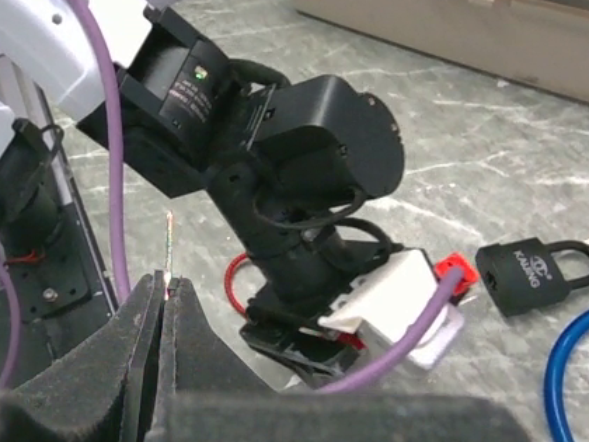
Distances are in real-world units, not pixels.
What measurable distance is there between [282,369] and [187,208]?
18.7 centimetres

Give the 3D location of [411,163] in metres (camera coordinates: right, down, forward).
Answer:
(0.107, -0.055, 0.603)

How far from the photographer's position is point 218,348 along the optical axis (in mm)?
96

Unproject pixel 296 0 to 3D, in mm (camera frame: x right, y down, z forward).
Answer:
(0, -255, 709)

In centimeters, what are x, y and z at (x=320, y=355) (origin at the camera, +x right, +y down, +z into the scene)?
(1.4, 8.2, 38.2)

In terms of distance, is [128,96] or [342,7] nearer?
[128,96]

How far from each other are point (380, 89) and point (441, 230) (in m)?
0.18

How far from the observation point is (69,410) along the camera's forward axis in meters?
0.07

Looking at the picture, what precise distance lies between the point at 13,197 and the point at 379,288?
308mm

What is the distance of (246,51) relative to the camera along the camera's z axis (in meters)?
0.70

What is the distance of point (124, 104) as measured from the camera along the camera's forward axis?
30.0 cm

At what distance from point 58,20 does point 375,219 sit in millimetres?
356

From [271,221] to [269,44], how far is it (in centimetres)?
41.6

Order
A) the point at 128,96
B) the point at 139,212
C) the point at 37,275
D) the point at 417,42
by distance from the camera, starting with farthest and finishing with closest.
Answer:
1. the point at 417,42
2. the point at 139,212
3. the point at 37,275
4. the point at 128,96

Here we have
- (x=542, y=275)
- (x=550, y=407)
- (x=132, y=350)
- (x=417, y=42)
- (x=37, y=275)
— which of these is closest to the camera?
(x=132, y=350)

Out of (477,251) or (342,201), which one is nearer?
(342,201)

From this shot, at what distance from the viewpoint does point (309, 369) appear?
40.5cm

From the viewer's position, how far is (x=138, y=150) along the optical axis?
325 mm

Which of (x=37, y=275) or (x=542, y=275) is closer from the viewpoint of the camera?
(x=542, y=275)

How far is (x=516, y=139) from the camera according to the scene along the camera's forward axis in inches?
23.99

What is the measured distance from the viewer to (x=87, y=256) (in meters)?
0.56

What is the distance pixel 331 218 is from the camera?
331 mm

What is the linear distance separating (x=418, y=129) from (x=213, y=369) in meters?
0.56
